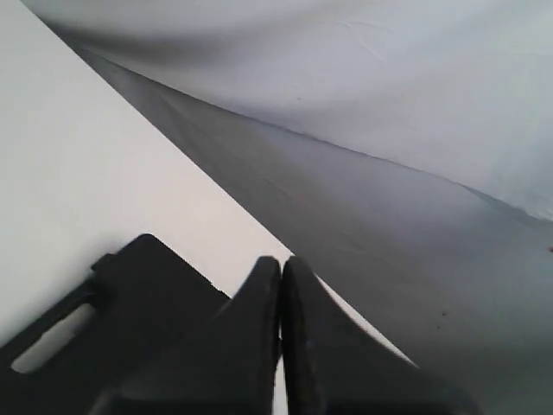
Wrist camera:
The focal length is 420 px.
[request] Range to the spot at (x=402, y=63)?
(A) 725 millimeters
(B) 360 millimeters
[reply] (A) 725 millimeters
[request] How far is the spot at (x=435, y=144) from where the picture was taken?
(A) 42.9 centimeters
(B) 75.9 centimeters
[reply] (B) 75.9 centimeters
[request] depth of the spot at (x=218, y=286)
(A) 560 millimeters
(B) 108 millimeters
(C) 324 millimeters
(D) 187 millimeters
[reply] (A) 560 millimeters
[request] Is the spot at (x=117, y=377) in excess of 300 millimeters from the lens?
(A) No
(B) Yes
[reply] (B) Yes
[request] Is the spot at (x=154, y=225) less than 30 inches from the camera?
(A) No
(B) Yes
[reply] (B) Yes
